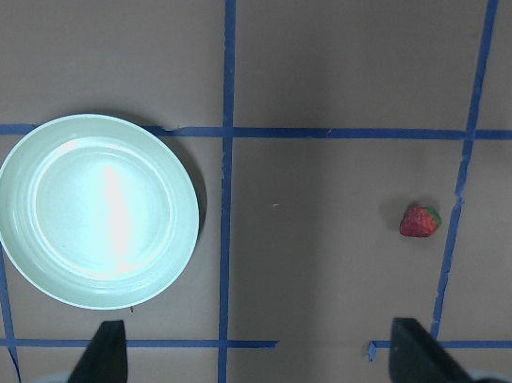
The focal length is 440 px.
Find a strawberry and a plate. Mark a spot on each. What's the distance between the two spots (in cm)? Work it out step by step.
Strawberry: pixel (421, 220), depth ≈ 43.1 cm
Plate: pixel (97, 209), depth ≈ 44.7 cm
Difference across the image ≈ 32.1 cm
Depth difference = 44.7 − 43.1 = 1.6 cm
Distance = √(difference across the image² + depth difference²) = √(32.1² + 1.6²) = 32.1 cm
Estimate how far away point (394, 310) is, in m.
0.49
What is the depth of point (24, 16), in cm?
39.8
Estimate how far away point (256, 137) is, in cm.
43.3
